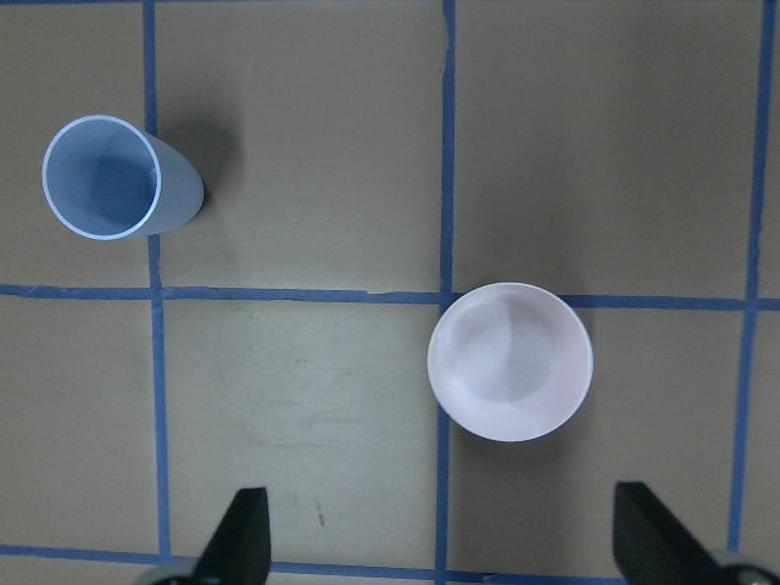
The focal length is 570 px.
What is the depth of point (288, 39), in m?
0.448
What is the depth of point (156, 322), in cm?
47.6
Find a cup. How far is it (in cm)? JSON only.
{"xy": [117, 183], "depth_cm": 43.8}
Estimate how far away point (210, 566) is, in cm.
11.1
